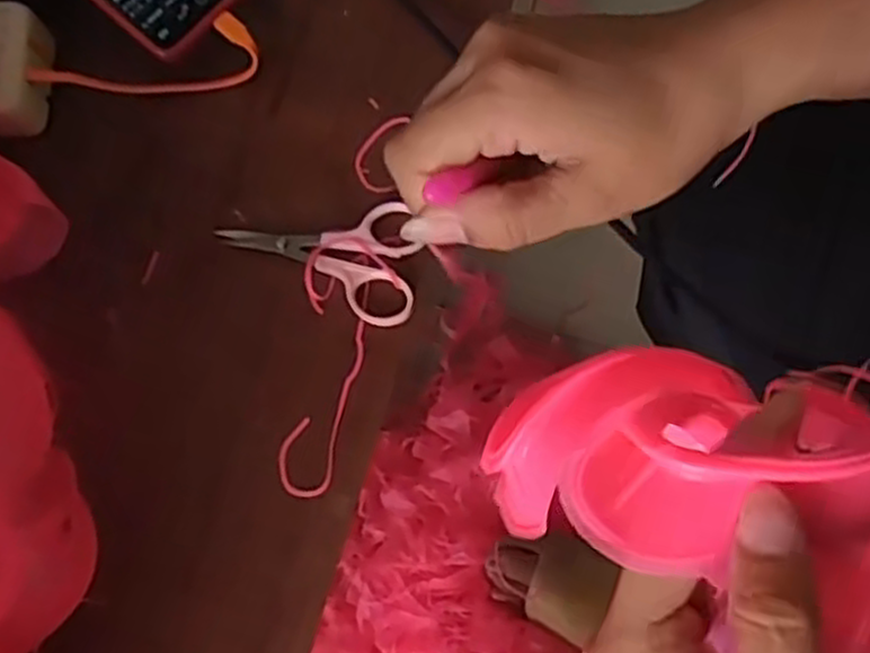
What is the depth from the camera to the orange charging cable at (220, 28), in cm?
44.3
